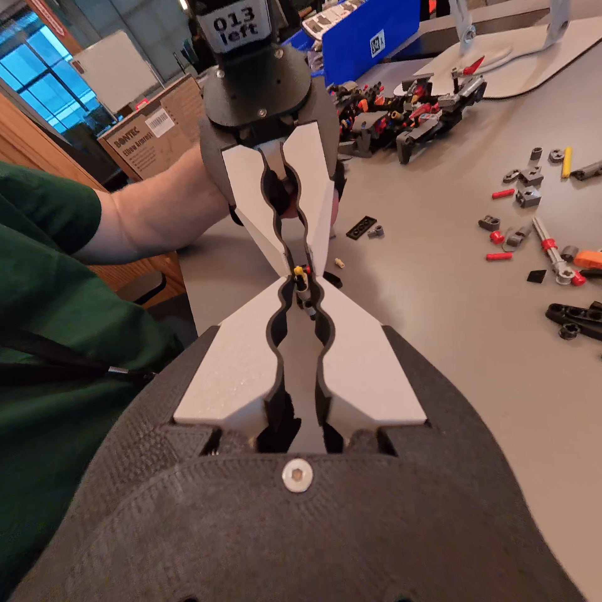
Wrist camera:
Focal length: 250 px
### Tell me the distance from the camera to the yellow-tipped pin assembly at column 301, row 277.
14.5cm

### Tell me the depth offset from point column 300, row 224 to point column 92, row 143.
440.7cm

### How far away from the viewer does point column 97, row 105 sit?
446.3cm

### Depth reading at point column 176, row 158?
70.3cm

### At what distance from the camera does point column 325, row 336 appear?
10.4cm

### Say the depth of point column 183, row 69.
477.2cm

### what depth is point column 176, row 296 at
48.8cm

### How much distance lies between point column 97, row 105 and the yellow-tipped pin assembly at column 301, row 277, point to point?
658.4cm

